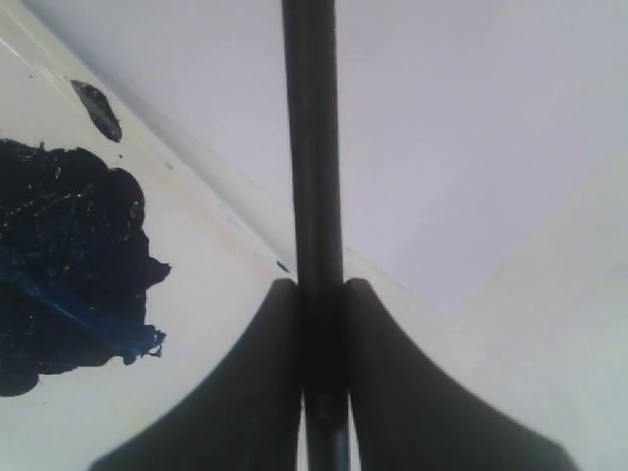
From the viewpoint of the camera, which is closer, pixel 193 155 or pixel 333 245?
pixel 333 245

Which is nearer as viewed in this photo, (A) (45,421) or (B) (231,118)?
(B) (231,118)

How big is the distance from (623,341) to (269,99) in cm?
18.0

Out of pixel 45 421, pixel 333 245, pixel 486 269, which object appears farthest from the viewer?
pixel 45 421

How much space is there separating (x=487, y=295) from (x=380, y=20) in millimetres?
118

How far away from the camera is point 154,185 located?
0.192 m

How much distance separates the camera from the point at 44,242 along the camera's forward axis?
20.0cm

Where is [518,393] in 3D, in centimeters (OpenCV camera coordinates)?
(9.1, 7.9, 21.6)

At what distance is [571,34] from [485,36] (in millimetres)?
30

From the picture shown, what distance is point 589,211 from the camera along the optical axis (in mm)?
191

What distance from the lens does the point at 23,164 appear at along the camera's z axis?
19.1cm

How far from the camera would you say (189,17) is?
174 millimetres

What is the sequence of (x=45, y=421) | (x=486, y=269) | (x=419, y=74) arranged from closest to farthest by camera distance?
1. (x=419, y=74)
2. (x=486, y=269)
3. (x=45, y=421)

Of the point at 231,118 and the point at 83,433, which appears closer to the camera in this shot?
the point at 231,118

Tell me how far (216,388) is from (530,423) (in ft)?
0.641

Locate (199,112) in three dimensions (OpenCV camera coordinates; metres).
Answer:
(-0.043, -0.039, 0.184)

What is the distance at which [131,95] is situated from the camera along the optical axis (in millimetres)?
182

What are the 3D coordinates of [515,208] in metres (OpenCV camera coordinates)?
(0.080, -0.002, 0.191)

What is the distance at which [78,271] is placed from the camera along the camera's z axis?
203 millimetres

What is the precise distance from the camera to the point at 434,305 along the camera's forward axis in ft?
0.669

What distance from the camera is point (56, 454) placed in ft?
0.760

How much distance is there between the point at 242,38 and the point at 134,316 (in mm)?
124

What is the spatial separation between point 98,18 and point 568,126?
0.176 metres
